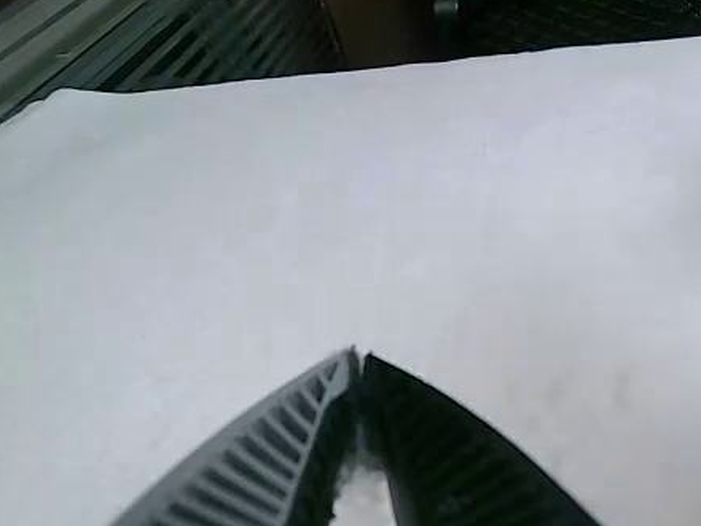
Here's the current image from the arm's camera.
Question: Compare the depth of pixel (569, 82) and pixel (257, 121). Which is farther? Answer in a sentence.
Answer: I think pixel (257, 121).

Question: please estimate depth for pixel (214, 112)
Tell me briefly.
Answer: Approximately 527 mm.

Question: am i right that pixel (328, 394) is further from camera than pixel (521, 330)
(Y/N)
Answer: N

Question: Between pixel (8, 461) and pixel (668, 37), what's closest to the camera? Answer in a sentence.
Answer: I'd say pixel (8, 461).

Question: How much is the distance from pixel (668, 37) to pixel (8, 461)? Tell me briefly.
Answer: 662 mm

